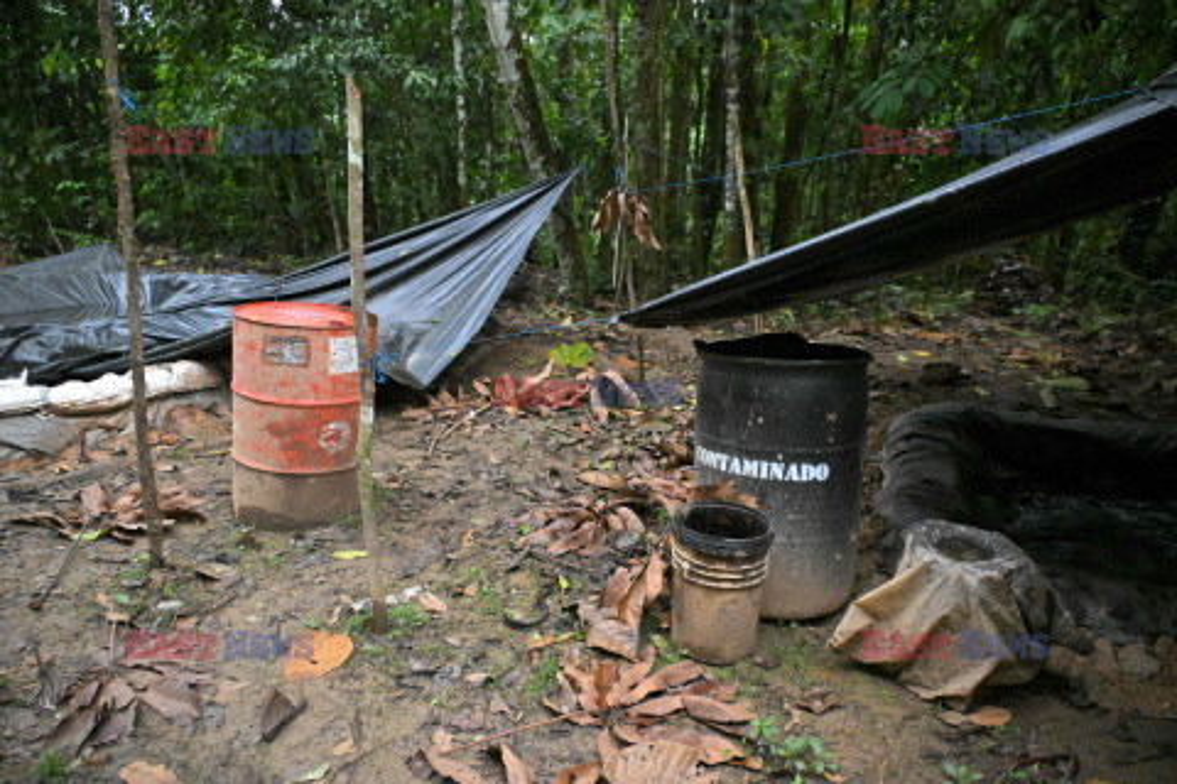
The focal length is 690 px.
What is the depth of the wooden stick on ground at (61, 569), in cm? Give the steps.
Edges: (92, 522), (31, 610)
Actual size: about 42.6 cm
Size in the image = sqrt((92 - 31)^2 + (610 - 522)^2) = 107 px
Distance from the camera = focal length * actual size / size in the image = 690 * 42.6 / 107 = 274.7 cm
